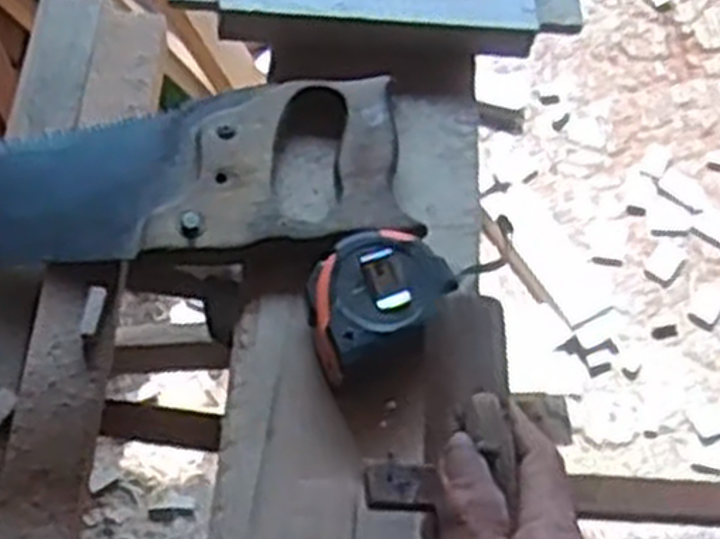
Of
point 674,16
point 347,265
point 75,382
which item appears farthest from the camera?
point 674,16

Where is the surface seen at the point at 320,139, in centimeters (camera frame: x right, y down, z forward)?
(-2.5, -8.1, 69.5)

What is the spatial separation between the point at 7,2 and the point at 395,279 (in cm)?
69.5

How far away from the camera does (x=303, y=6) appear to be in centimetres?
71.6

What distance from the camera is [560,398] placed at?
1400mm

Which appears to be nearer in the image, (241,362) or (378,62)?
(241,362)

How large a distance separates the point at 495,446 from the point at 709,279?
1101 millimetres

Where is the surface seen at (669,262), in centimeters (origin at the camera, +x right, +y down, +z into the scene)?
(41.2, -1.0, 151.3)

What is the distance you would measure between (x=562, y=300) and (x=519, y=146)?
254 millimetres

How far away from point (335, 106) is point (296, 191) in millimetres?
60

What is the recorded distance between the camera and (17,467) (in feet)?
2.167

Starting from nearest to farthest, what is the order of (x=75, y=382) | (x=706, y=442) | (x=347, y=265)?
(x=347, y=265) < (x=75, y=382) < (x=706, y=442)

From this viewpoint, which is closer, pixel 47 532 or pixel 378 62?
pixel 47 532

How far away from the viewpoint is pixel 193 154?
672 millimetres

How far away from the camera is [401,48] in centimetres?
72.4

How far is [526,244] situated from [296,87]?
0.825m

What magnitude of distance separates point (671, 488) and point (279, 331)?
23.0 cm

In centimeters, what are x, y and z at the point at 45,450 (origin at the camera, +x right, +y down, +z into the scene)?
(-18.4, 10.6, 66.0)

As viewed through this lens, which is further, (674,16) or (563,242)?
(674,16)

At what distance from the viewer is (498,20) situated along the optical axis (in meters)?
0.732

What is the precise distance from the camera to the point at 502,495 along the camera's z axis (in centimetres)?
47.4

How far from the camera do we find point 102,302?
707 mm

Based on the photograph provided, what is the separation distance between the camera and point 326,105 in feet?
2.296
